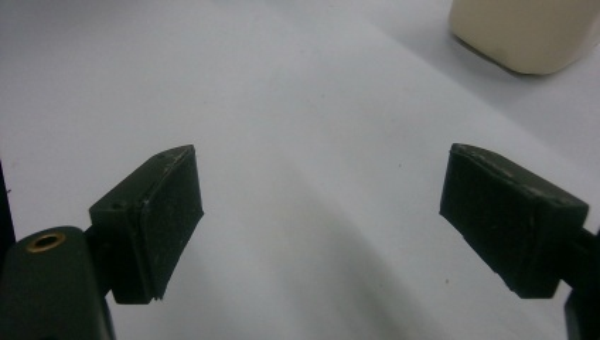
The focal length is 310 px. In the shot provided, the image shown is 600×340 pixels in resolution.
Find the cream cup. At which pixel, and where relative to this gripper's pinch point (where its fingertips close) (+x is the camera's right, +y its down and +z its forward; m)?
(528,33), offset (0.123, -0.085, 0.064)

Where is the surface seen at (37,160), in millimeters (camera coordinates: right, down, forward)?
(-162, -5, 188)

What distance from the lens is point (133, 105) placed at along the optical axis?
208mm

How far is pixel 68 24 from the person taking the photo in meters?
0.271

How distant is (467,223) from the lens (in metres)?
0.089

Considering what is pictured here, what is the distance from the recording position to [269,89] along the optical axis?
207 mm

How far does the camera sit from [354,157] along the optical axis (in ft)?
0.565

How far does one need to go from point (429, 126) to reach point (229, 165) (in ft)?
0.388

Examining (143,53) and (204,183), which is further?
(143,53)

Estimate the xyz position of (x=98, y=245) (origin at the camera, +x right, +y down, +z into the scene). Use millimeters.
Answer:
(-43, 16, 66)

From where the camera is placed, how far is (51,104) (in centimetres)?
21.6

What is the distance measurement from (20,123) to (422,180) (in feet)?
0.853

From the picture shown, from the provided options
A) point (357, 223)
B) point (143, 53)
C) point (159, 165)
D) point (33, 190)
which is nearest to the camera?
point (159, 165)

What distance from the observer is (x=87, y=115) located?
0.207 m

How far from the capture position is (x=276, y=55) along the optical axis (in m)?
0.226

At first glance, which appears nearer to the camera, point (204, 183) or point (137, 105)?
point (204, 183)
